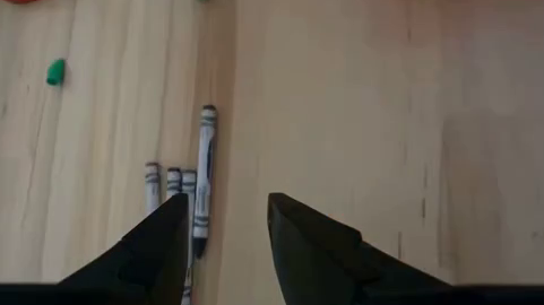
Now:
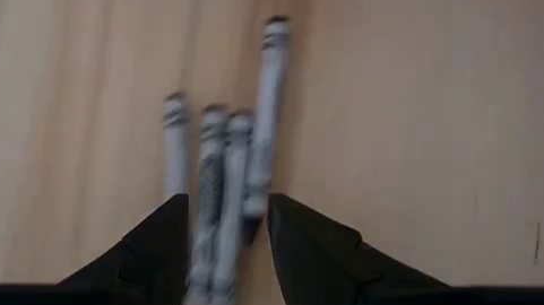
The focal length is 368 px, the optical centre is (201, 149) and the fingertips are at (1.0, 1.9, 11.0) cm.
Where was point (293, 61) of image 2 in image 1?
[219, 138]
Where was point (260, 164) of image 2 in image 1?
[201, 202]
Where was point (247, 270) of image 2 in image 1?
[199, 277]
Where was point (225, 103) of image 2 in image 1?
[180, 166]
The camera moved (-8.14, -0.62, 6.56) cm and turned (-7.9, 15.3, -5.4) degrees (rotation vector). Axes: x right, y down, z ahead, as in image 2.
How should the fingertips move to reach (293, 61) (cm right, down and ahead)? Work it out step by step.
Match in image 1: (219, 138)
Lens distortion: small
With the camera's turn undone = (219, 138) rotated by (7.9, -15.3, 5.4) degrees = (122, 83)
Disparity in x = 122 − 293 = -171 px
Pixels from centre = 122 − 201 = -79 px
Depth = (focal length × move right − pixels from centre × move ahead) ÷ disparity = (368 × (-8.14) − (-79) × 6.56) ÷ (-171) = (-2995.52 − (-518.24)) ÷ (-171) = -2477.28 ÷ (-171) = 14.5 cm
Right of the camera = (x − centre x) × depth ÷ focal length = (293 − 201) × 14.5 ÷ 368 = 3.6 cm
Down from the camera = (y − centre y) × depth ÷ focal length = (61 − 149) × 14.5 ÷ 368 = -3.5 cm
Offset = (right, down, depth) − fingertips = (3.6, -3.5, 14.5) − (1.0, 1.9, 11.0) = (2.6, -5.4, 3.5) cm
Would the fingertips close on that exact spot? no
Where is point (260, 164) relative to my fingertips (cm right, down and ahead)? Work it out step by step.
Match in image 1: (201, 202)
Lens distortion: small
With the camera's turn undone = (201, 202) rotated by (7.9, -15.3, 5.4) degrees = (98, 147)
Disparity in x = 98 − 260 = -162 px
Pixels from centre = 98 − 201 = -103 px
Depth = (focal length × move right − pixels from centre × move ahead) ÷ disparity = (368 × (-8.14) − (-103) × 6.56) ÷ (-162) = (-2995.52 − (-675.68)) ÷ (-162) = -2319.84 ÷ (-162) = 14.3 cm
Right of the camera = (x − centre x) × depth ÷ focal length = (260 − 201) × 14.3 ÷ 368 = 2.3 cm
Down from the camera = (y − centre y) × depth ÷ focal length = (164 − 149) × 14.3 ÷ 368 = 0.6 cm
Offset = (right, down, depth) − fingertips = (2.3, 0.6, 14.3) − (1.0, 1.9, 11.0) = (1.3, -1.3, 3.3) cm
Would the fingertips close on that exact spot? no
